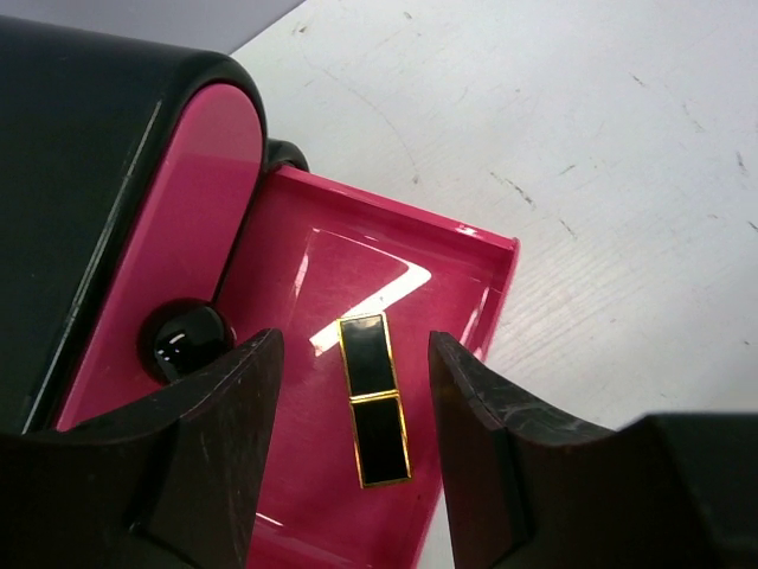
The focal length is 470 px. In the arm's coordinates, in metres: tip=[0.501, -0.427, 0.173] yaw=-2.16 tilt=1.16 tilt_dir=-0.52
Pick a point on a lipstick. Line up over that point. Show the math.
Lipstick: pixel (373, 396)
Going straight down, the gripper lands at: (380, 362)
Error right in the image ≈ -0.004 m
Error up in the image ≈ -0.014 m
Image right, in the arm's axes = (cos(yaw), sin(yaw)) = (cos(-2.16), sin(-2.16)) = (-0.556, -0.831)
Image up, in the arm's axes = (-sin(yaw), cos(yaw)) = (0.831, -0.556)
Move = error right × image right + error up × image up = -0.004 × (-0.556, -0.831) + (-0.014) × (0.831, -0.556) = (-0.009, 0.011) m
Goal = tip + move = (0.501, -0.427) + (-0.009, 0.011) = (0.492, -0.416) m
Distance to move = √((-0.009)² + 0.011²) = 0.014 m
Lined up already (within 0.02 m)? 0.014 < 0.02, so yes
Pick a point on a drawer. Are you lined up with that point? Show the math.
Drawer: pixel (479, 255)
Going straight down, the gripper lands at: (380, 362)
Error right in the image ≈ 0.045 m
Error up in the image ≈ 0.049 m
Image right, in the arm's axes = (cos(yaw), sin(yaw)) = (cos(-2.16), sin(-2.16)) = (-0.556, -0.831)
Image up, in the arm's axes = (-sin(yaw), cos(yaw)) = (0.831, -0.556)
Move = error right × image right + error up × image up = 0.045 × (-0.556, -0.831) + 0.049 × (0.831, -0.556) = (0.016, -0.065) m
Goal = tip + move = (0.501, -0.427) + (0.016, -0.065) = (0.517, -0.492) m
Distance to move = √(0.016² + (-0.065)²) = 0.067 m
Lined up (within 0.02 m)? 0.067 ≥ 0.02, so no
